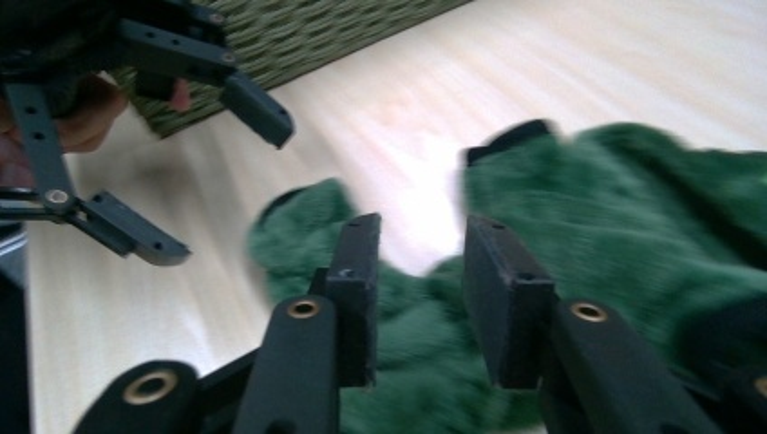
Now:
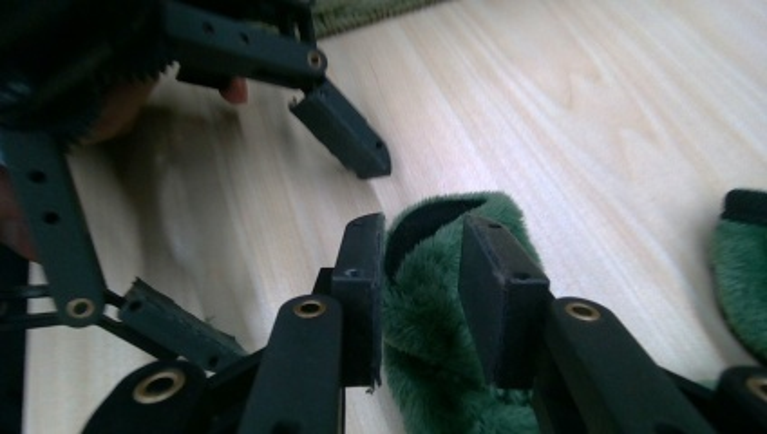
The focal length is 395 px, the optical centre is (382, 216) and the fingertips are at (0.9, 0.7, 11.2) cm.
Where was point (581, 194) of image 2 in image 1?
[394, 173]
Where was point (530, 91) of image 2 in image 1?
[363, 117]
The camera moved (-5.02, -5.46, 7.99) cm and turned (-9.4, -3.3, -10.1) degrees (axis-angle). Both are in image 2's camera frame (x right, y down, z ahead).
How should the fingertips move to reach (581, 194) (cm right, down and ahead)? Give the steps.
In image 1: (394, 173)
Lens distortion: small
Without the rotation = (394, 173) rotated by (9.4, 3.3, 10.1) degrees = (431, 111)
Disparity in x = 431 - 581 = -150 px
Pixels from centre = 431 - 382 = 49 px
Depth = (focal length * move right - pixels from centre * move ahead) / disparity = (395 * (-5.02) - 49 * 7.99) / (-150) = (-1982.9 - 391.51) / (-150) = -2374.41 / (-150) = 15.8 cm
Right of the camera = (x - centre x) * depth / focal length = (581 - 382) * 15.8 / 395 = 8.0 cm
Down from the camera = (y - centre y) * depth / focal length = (194 - 216) * 15.8 / 395 = -0.9 cm
Offset = (right, down, depth) - fingertips = (8.0, -0.9, 15.8) - (0.9, 0.7, 11.2) = (7.1, -1.6, 4.6) cm
If I closed now, would that point be between the fingertips? no
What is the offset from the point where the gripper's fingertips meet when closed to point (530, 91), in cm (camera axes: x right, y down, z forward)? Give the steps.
In image 1: (363, 117)
Lens distortion: small
Without the rotation = (363, 117) rotated by (9.4, 3.3, 10.1) degrees = (410, 45)
Disparity in x = 410 - 530 = -120 px
Pixels from centre = 410 - 382 = 28 px
Depth = (focal length * move right - pixels from centre * move ahead) / disparity = (395 * (-5.02) - 28 * 7.99) / (-120) = (-1982.9 - 223.72) / (-120) = -2206.62 / (-120) = 18.4 cm
Right of the camera = (x - centre x) * depth / focal length = (530 - 382) * 18.4 / 395 = 6.9 cm
Down from the camera = (y - centre y) * depth / focal length = (91 - 216) * 18.4 / 395 = -5.8 cm
Offset = (right, down, depth) - fingertips = (6.9, -5.8, 18.4) - (0.9, 0.7, 11.2) = (6.0, -6.5, 7.2) cm
If I closed now, would that point be between the fingertips? no
